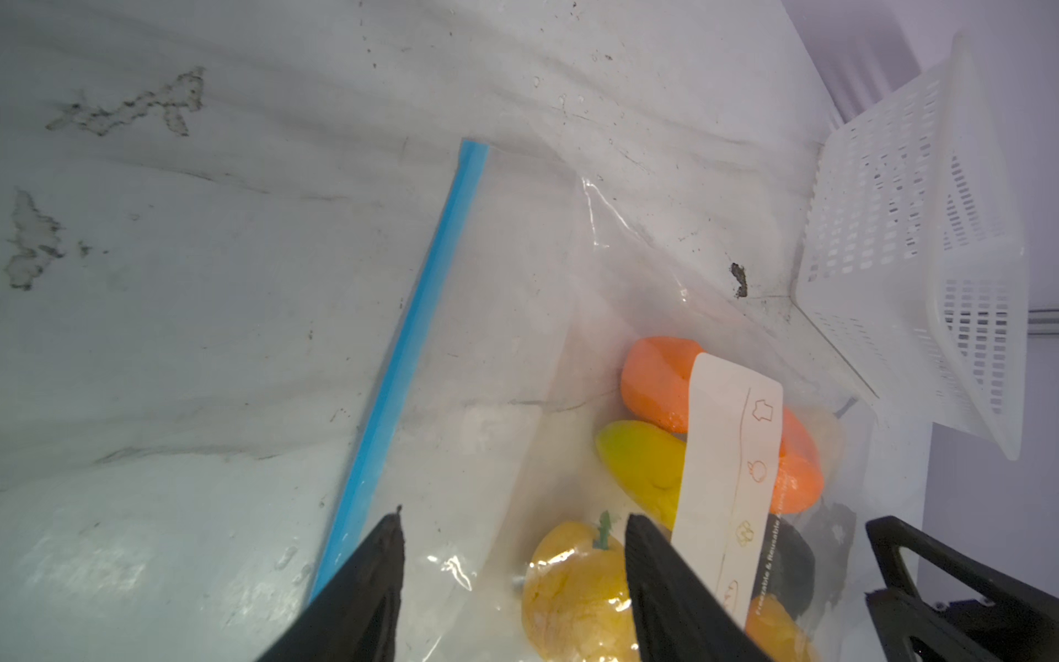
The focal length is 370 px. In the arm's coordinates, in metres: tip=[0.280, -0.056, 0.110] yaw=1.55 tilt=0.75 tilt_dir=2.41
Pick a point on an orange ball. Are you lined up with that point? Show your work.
Orange ball: at (659, 362)
Spot straight below the gripper: (411, 459)
Error right in the image: about 0.137 m
Error up in the image: about 0.041 m
Image right, in the arm's axes = (cos(yaw), sin(yaw)) = (cos(1.55), sin(1.55)) = (0.021, 1.000)
Image up, in the arm's axes = (-sin(yaw), cos(yaw)) = (-1.000, 0.021)
Move = error right * image right + error up * image up = 0.137 * (0.021, 1.000) + 0.041 * (-1.000, 0.021) = (-0.038, 0.138) m
Goal = tip + move = (0.280, -0.056) + (-0.038, 0.138) = (0.242, 0.082) m
Length of the move = sqrt((-0.038)^2 + 0.138^2) = 0.143 m
Lined up (within 0.02 m)? 0.143 >= 0.02, so no
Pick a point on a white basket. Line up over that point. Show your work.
White basket: at (913, 279)
Spot straight below the gripper: (411, 459)
Error right in the image: about 0.317 m
Error up in the image: about 0.093 m
Image right, in the arm's axes = (cos(yaw), sin(yaw)) = (cos(1.55), sin(1.55)) = (0.021, 1.000)
Image up, in the arm's axes = (-sin(yaw), cos(yaw)) = (-1.000, 0.021)
Move = error right * image right + error up * image up = 0.317 * (0.021, 1.000) + 0.093 * (-1.000, 0.021) = (-0.086, 0.319) m
Goal = tip + move = (0.280, -0.056) + (-0.086, 0.319) = (0.194, 0.263) m
Length of the move = sqrt((-0.086)^2 + 0.319^2) = 0.330 m
Lined up before the move (within 0.02 m)? 0.330 >= 0.02, so no
